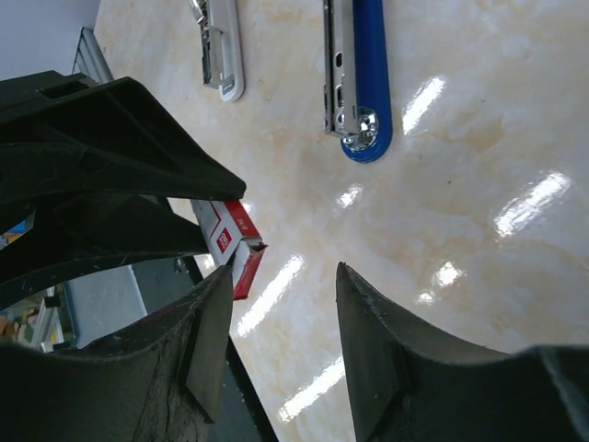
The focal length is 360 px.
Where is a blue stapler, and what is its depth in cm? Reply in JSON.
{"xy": [359, 115], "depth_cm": 23.0}
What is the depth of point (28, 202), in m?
0.159
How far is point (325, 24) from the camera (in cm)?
23.1
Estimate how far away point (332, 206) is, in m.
0.263
